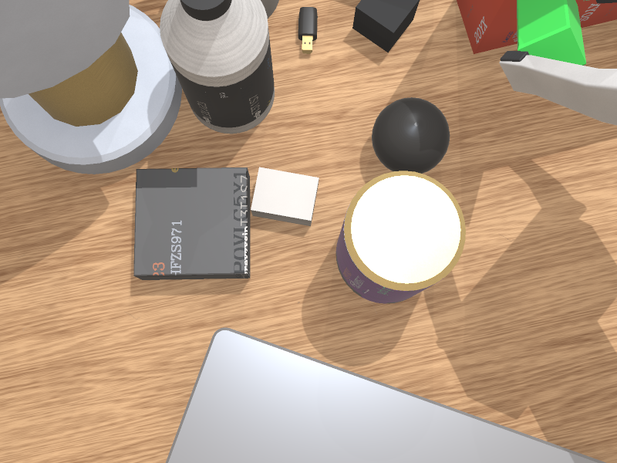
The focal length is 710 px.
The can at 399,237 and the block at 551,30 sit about 14.2 centimetres from each other.
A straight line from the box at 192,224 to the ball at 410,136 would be 16.6 centimetres long.
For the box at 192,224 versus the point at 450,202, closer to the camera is the point at 450,202.
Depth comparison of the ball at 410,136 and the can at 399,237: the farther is the ball.
